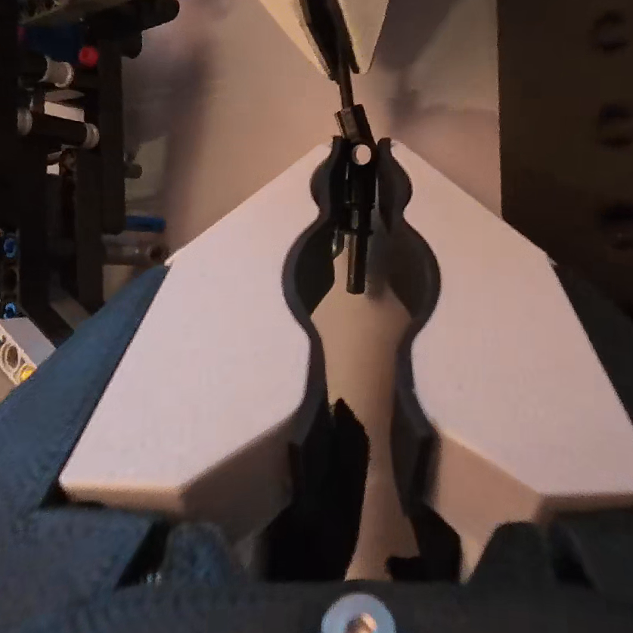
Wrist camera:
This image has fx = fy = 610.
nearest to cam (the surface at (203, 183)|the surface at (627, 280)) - the surface at (627, 280)
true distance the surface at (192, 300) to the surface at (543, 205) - 78 millimetres
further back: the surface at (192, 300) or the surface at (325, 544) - the surface at (325, 544)
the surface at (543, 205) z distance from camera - 125 millimetres
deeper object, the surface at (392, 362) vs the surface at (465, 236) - the surface at (392, 362)
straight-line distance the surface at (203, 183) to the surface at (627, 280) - 125 millimetres
